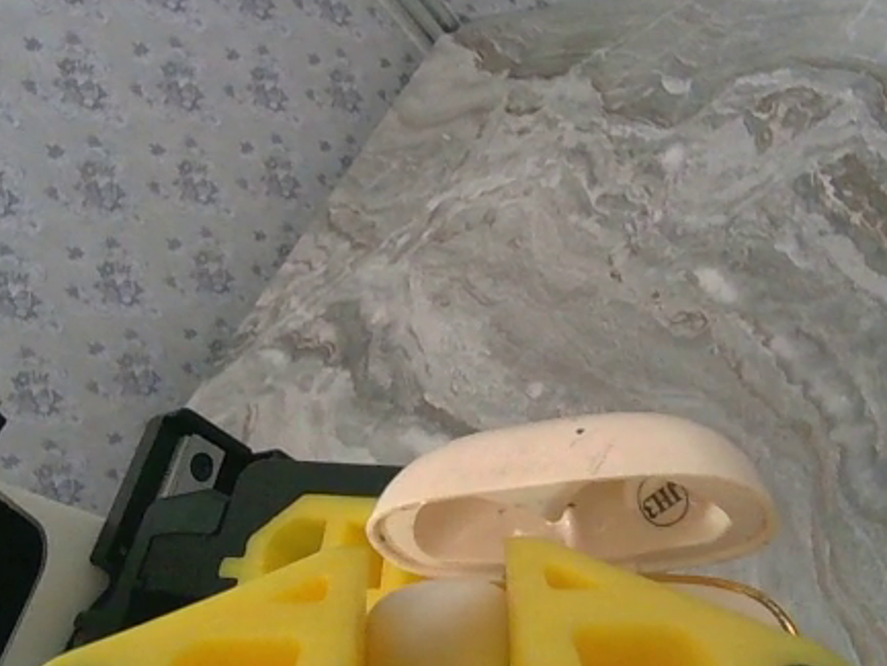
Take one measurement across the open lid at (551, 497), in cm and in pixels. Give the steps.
True size ≈ 4.9 cm
Opposite edges: (376, 508), (762, 484)
Size in pixels = √((762 − 376)² + (508 − 484)²) = 387 px
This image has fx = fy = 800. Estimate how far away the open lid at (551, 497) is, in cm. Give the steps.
Distance = focal length × true size ÷ size in pixels = 800 × 4.9 ÷ 387 = 10.1 cm
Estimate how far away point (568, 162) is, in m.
0.565
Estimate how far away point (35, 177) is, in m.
0.663
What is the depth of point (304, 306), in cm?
67.9
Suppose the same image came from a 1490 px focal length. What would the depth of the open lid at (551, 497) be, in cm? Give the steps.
Distance = focal length × true size ÷ size in pixels = 1490 × 4.9 ÷ 387 = 18.9 cm
